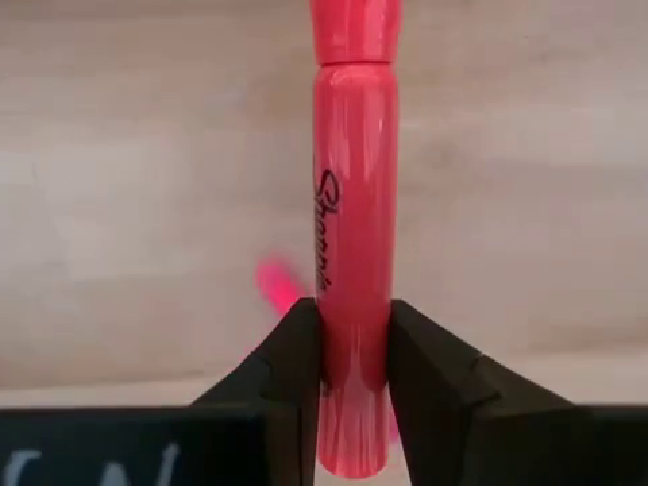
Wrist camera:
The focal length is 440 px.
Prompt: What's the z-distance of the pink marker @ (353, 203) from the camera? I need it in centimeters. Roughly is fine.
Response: Depth: 8 cm.

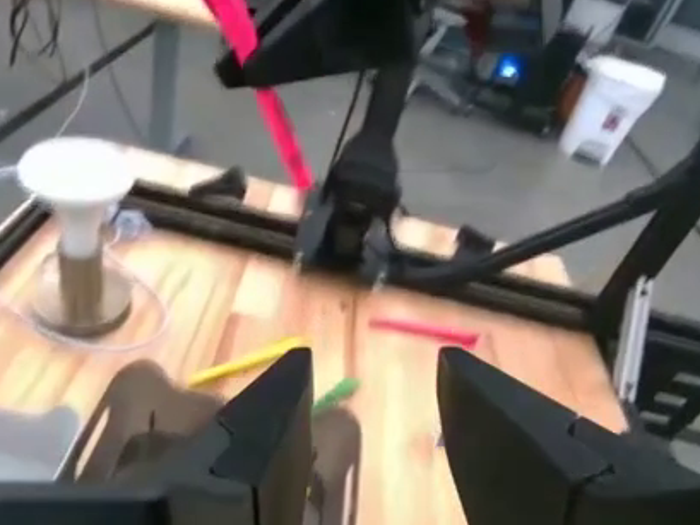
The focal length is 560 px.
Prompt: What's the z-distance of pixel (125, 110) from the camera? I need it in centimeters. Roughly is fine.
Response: Depth: 279 cm.

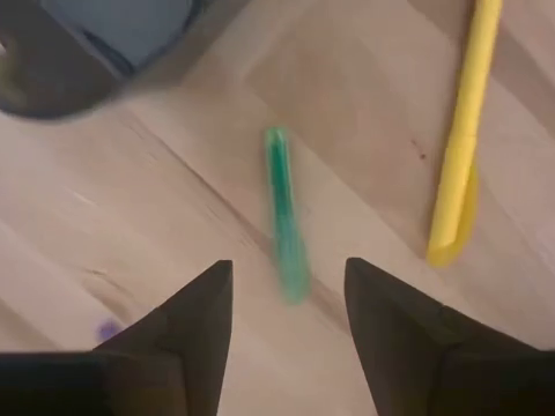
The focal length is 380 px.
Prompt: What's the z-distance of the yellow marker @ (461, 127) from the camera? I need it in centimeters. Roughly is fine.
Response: Depth: 17 cm.

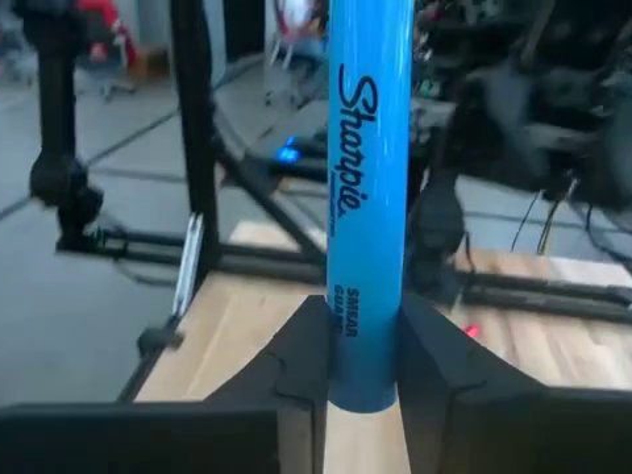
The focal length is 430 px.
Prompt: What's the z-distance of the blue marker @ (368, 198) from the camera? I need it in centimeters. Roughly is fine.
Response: Depth: 9 cm.

